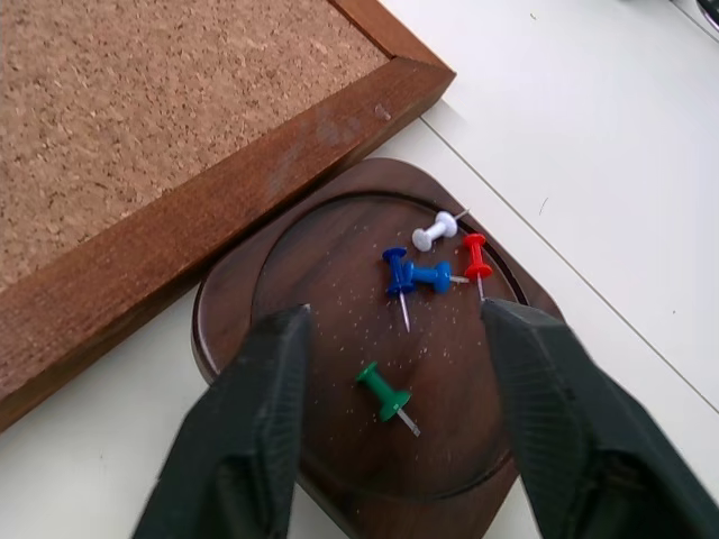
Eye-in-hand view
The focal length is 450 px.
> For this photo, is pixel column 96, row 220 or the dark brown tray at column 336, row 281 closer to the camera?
pixel column 96, row 220
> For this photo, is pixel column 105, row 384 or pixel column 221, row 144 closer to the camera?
pixel column 105, row 384
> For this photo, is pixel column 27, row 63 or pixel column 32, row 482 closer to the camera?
pixel column 32, row 482
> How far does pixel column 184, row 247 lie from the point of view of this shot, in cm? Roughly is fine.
10 centimetres
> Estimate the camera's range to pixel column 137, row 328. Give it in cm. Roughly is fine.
10 centimetres
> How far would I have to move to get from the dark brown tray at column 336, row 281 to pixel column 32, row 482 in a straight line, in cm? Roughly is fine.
8 centimetres
